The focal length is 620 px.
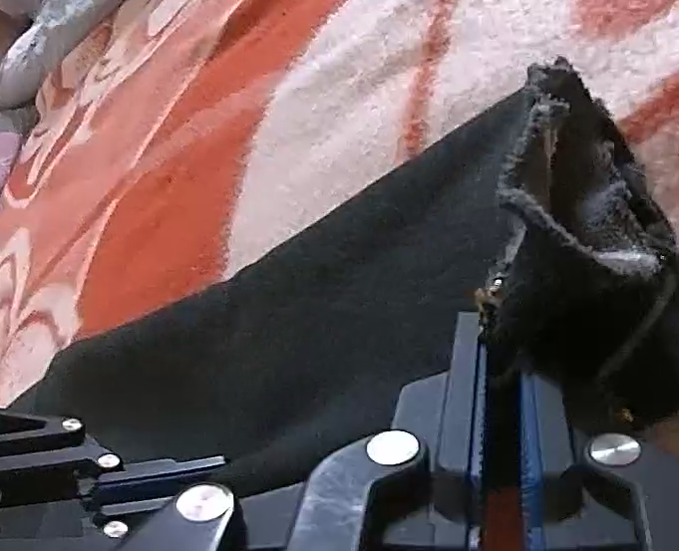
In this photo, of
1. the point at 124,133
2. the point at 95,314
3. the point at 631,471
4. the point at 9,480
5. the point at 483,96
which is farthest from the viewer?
the point at 124,133

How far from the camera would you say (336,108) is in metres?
0.342

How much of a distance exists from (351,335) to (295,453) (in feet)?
0.179

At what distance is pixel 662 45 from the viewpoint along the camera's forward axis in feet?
0.615

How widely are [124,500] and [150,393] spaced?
94 mm

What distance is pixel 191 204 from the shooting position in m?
0.437

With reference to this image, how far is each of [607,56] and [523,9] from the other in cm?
6.8

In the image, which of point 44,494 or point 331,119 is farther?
point 331,119

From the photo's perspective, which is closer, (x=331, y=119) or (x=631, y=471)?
(x=631, y=471)

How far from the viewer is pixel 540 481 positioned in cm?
7.6

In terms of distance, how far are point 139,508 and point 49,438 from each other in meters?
0.054

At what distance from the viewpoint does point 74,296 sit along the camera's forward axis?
575 mm

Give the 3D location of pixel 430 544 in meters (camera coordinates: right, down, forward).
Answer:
(0.010, 0.035, 0.073)

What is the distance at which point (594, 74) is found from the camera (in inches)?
8.18

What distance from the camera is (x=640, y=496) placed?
0.066 m

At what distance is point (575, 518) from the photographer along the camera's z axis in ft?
0.235

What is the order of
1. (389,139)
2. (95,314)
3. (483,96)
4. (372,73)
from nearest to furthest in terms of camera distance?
(483,96)
(389,139)
(372,73)
(95,314)

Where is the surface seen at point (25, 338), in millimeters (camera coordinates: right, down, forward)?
(-376, 86, 661)

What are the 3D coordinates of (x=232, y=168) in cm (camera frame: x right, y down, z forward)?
(-7.4, -6.9, 40.9)

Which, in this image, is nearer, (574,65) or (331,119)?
(574,65)

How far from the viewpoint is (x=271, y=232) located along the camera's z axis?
1.088 feet

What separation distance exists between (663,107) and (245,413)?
0.616 feet

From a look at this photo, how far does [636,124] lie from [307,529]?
0.171 meters
